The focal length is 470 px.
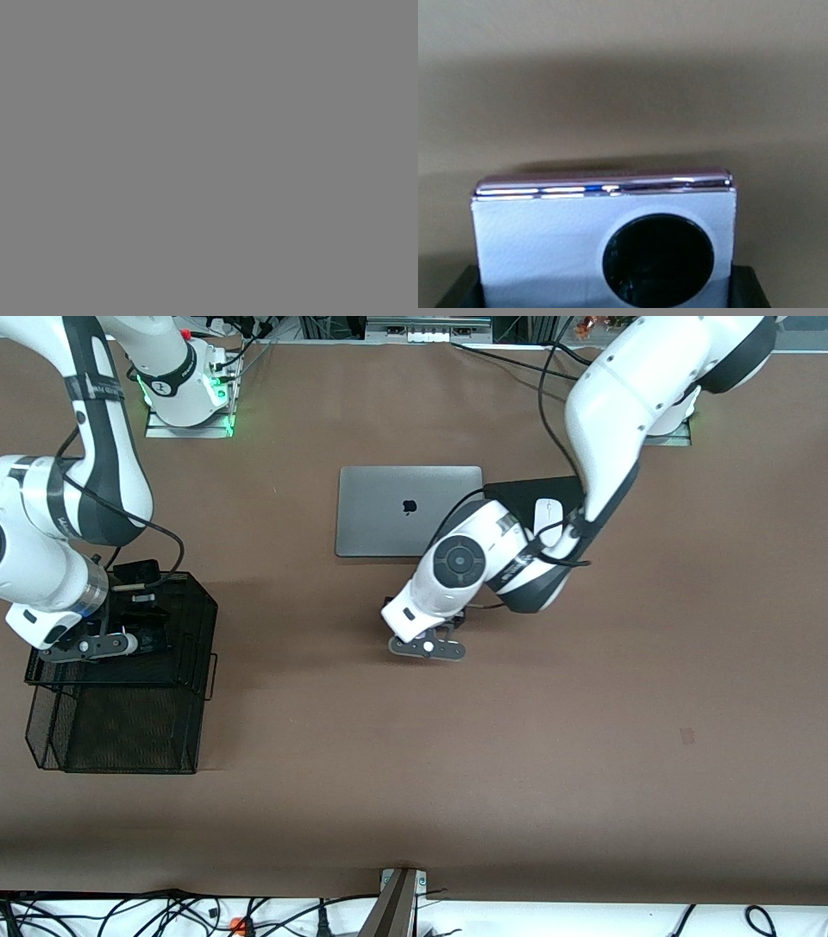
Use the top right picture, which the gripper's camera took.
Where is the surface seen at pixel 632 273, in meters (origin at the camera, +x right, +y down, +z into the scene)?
(0.003, 0.034, 0.139)

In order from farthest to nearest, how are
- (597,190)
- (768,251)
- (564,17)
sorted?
(768,251) → (564,17) → (597,190)

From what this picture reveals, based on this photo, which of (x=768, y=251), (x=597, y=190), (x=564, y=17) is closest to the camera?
(x=597, y=190)

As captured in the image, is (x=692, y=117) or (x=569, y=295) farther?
(x=692, y=117)

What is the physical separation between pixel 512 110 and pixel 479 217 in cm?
4.3

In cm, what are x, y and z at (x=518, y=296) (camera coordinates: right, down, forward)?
(-3.0, 4.1, 14.3)

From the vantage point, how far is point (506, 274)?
0.140 meters

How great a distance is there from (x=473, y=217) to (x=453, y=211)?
1.54 inches

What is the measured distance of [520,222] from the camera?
13.5 cm

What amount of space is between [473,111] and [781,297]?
144 mm

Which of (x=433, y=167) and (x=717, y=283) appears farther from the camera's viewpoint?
(x=433, y=167)

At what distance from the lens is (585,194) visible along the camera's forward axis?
0.434 feet

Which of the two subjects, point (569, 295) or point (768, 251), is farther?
point (768, 251)

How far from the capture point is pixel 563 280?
0.462 ft

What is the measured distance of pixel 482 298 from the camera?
155mm

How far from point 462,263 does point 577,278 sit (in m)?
0.056

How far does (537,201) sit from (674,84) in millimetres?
66

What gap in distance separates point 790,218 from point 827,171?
0.079 feet

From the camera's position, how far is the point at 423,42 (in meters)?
0.151

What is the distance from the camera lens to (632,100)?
0.546 ft

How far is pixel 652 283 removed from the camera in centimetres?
14.0

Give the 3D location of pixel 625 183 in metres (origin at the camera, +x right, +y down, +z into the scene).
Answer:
(0.001, 0.008, 0.133)

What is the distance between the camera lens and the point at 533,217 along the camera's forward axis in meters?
0.134
